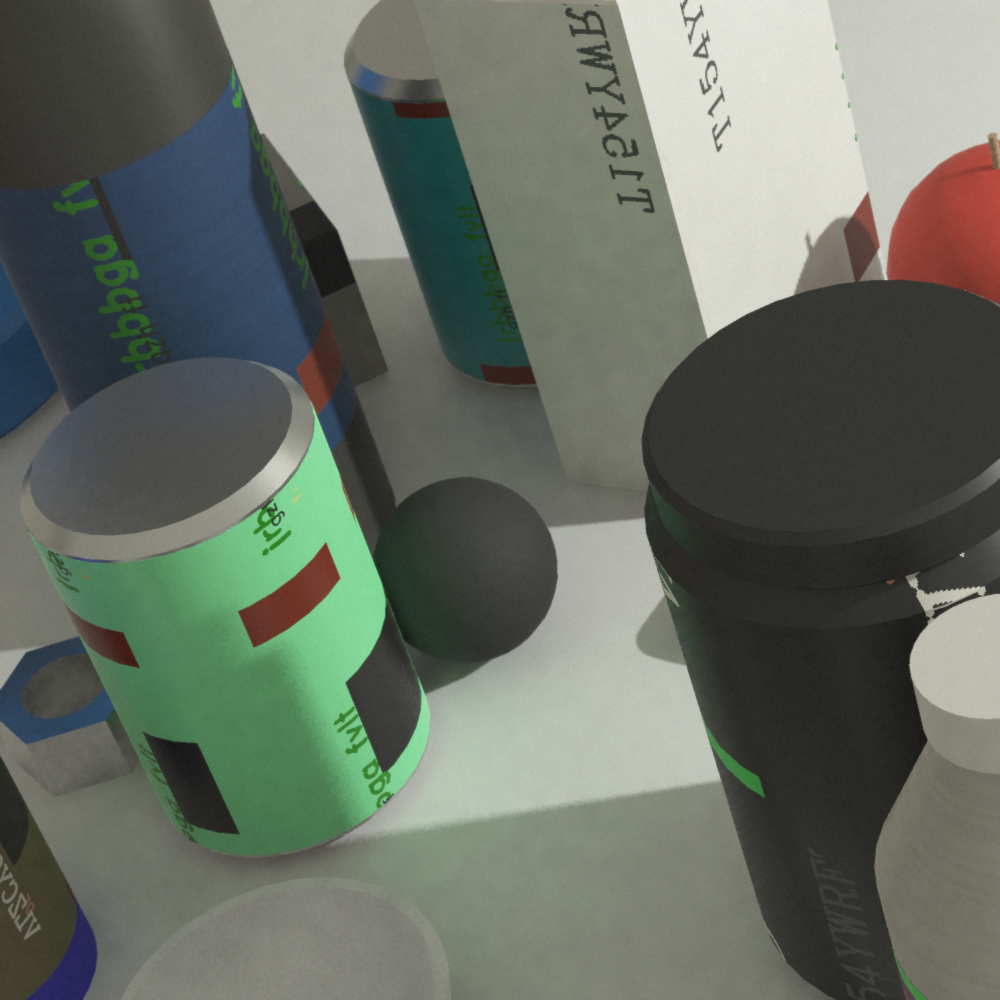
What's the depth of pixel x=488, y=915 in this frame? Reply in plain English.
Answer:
The picture puts pixel x=488, y=915 at a depth of 65.9 cm.
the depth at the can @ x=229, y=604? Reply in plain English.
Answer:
The camera sees the can @ x=229, y=604 at a depth of 63.8 cm.
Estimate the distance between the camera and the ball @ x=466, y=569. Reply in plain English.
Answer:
By my estimate, the ball @ x=466, y=569 is 69.8 cm from the camera.
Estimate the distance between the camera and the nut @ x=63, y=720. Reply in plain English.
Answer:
The camera is separated from the nut @ x=63, y=720 by 72.5 cm.
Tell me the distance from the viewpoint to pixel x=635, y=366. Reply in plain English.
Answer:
Seen from the camera, pixel x=635, y=366 lies at a depth of 73.4 cm.
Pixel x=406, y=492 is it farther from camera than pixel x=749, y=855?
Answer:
Yes
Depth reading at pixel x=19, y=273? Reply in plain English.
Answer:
Seen from the camera, pixel x=19, y=273 lies at a depth of 70.8 cm.
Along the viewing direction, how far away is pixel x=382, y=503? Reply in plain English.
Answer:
Pixel x=382, y=503 is at a depth of 77.9 cm.
